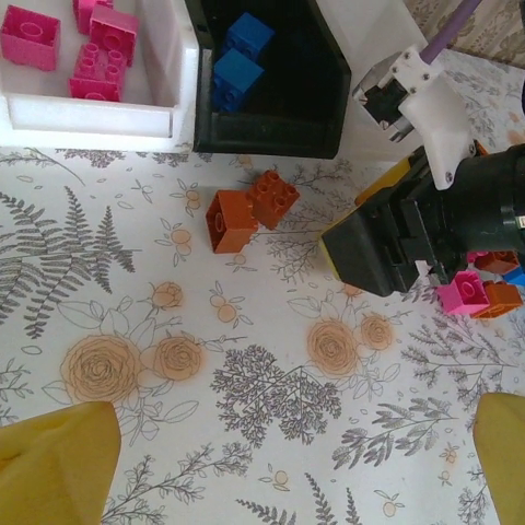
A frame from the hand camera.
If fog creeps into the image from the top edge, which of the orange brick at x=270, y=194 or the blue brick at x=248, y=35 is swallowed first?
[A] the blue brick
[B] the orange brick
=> A
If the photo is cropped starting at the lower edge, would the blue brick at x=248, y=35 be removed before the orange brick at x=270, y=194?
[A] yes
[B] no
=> B
